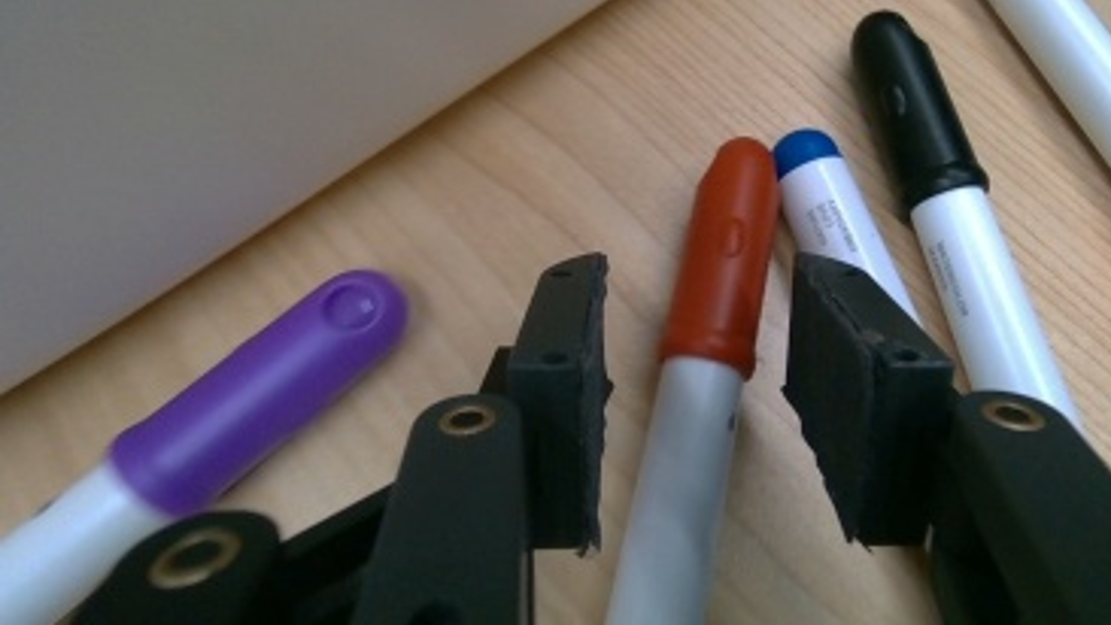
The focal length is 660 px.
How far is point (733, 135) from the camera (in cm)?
14.5
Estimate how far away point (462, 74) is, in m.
0.13
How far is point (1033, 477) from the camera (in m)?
0.06
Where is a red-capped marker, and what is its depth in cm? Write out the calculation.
Pixel: (708, 341)
Edge pixels: (664, 378), (738, 393)
Span in the image = sqrt((738 - 664)^2 + (393 - 378)^2) = 76 px
True span: about 1.3 cm
Distance = focal length * true span / span in the image = 660 * 1.3 / 76 = 11.3 cm
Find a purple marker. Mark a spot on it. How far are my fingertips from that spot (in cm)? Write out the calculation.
Where the fingertips would meet: at (694, 299), depth: about 11.2 cm
Purple marker: at (180, 456), depth: about 9.9 cm
Forward = object depth - fingertip depth = 9.9 - 11.2 = -1.3 cm
Right of the fingertips: about -7.8 cm
Down from the fingertips: about 2.3 cm
Straight-line distance = sqrt(forward^2 + right^2 + down^2) = sqrt((-1.3)^2 + (-7.8)^2 + 2.3^2) = 8.2 cm
